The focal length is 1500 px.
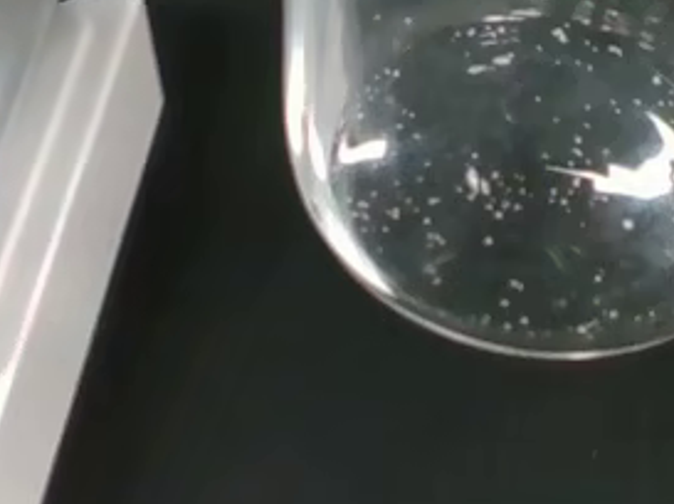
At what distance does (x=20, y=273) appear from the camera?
377 millimetres

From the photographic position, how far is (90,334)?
1.359 ft

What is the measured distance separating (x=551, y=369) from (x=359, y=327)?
0.179 feet

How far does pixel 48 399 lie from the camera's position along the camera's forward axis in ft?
1.26

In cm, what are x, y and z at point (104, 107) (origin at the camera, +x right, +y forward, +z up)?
(-6.3, 42.0, 3.9)

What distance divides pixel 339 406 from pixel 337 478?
0.02m

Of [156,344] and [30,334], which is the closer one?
[30,334]

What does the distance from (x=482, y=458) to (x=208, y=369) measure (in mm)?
79

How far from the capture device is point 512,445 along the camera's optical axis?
392 millimetres

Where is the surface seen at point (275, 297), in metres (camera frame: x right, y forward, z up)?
(-0.017, 0.425, -0.013)

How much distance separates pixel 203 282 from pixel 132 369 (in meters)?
0.03

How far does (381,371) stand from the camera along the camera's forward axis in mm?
408

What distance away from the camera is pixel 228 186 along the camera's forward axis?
17.70 inches

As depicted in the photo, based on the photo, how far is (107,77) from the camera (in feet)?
1.39

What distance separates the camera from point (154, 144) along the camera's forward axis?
0.46 m
